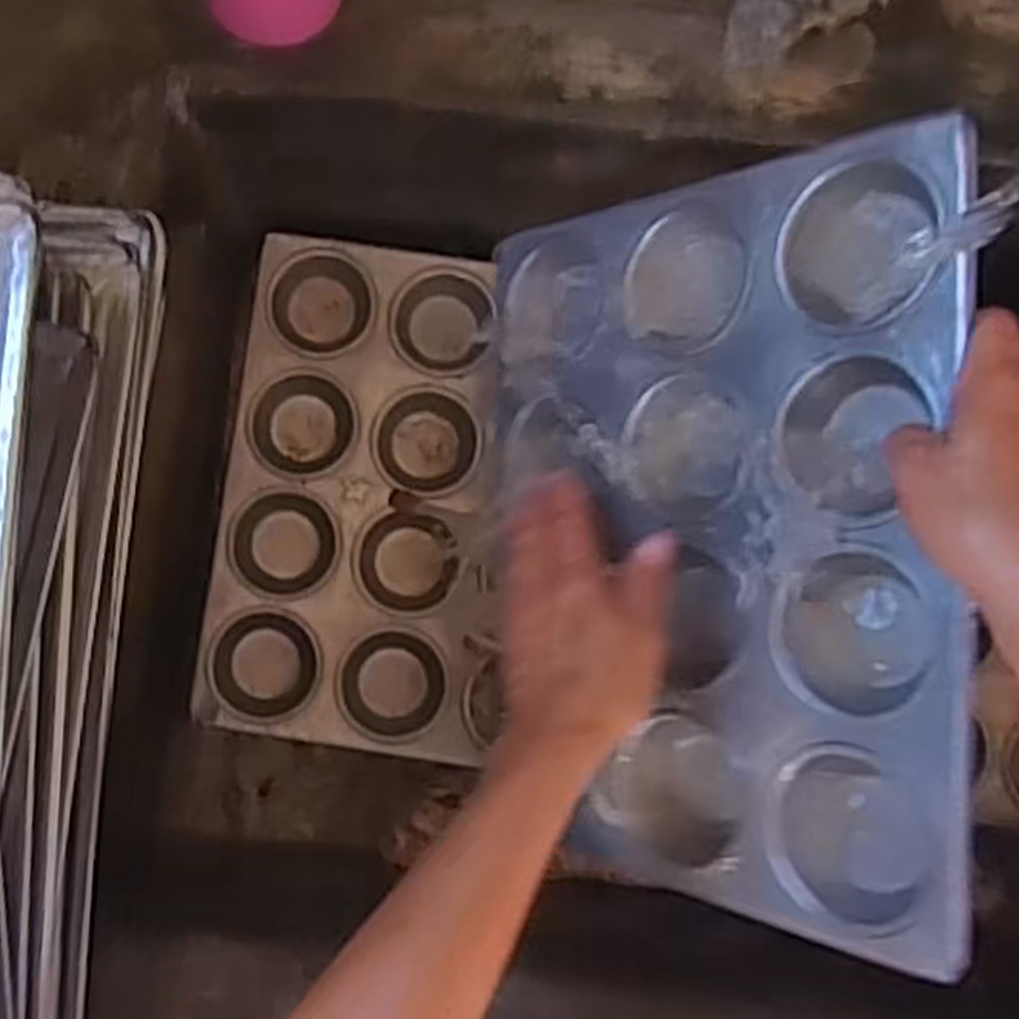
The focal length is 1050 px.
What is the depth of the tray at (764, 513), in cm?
50.8
